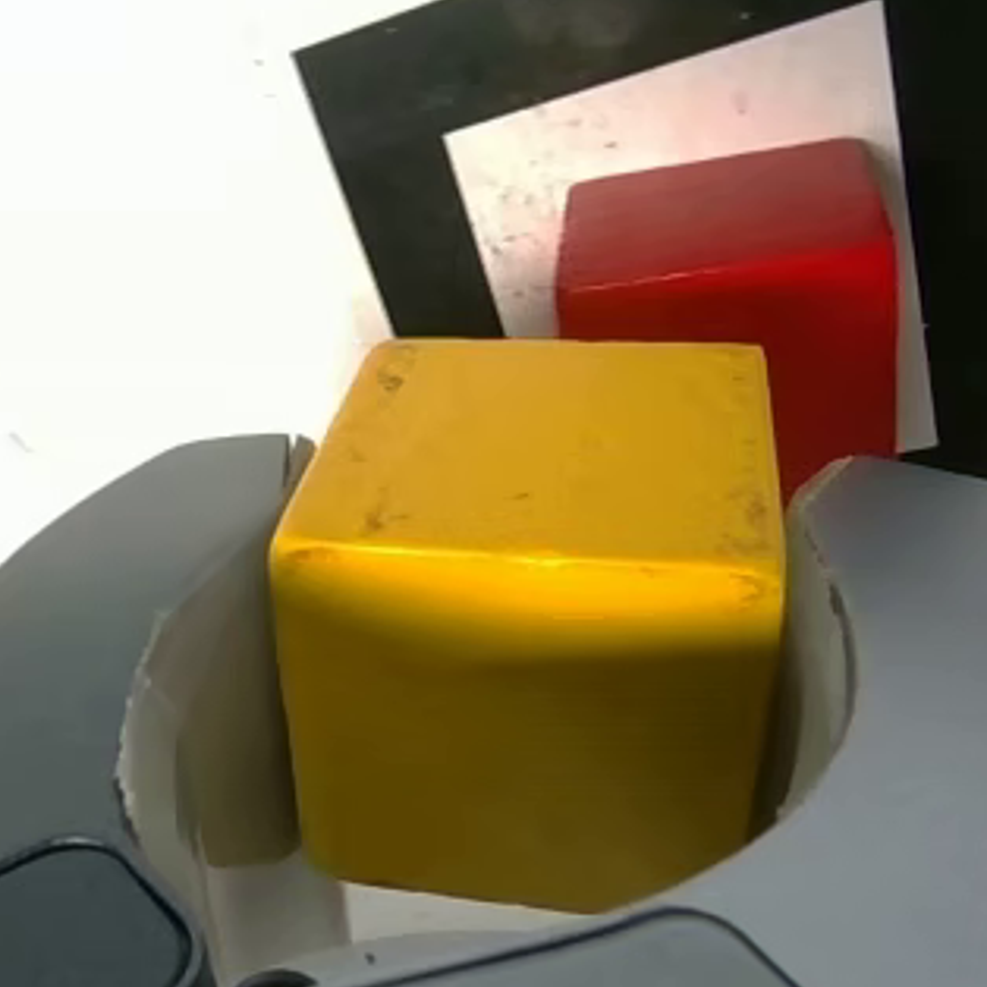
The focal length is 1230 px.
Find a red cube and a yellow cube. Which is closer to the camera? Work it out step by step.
Red cube: pixel (762, 249), depth ≈ 14.8 cm
Yellow cube: pixel (526, 548), depth ≈ 9.3 cm
Compare the depths: 9.3 < 14.8
Closer: yellow cube
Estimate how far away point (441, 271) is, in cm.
19.7
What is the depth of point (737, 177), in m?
0.170
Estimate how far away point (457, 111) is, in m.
0.182
